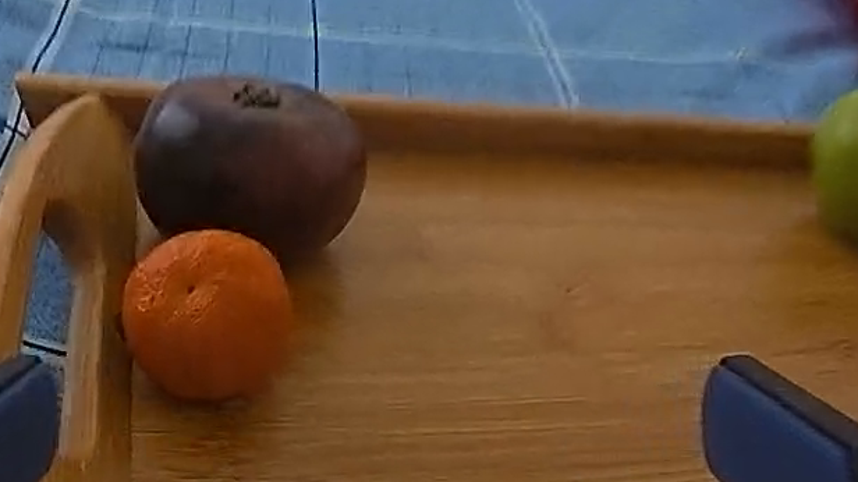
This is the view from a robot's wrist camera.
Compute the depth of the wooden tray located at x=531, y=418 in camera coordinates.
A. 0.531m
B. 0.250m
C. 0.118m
B.
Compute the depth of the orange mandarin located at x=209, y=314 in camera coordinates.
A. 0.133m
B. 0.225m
B.
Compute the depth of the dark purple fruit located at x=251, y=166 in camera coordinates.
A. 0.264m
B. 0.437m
A.
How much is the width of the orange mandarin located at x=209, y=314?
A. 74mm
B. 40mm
B.
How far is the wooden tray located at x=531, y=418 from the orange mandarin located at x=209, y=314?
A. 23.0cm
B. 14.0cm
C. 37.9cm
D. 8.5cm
D.
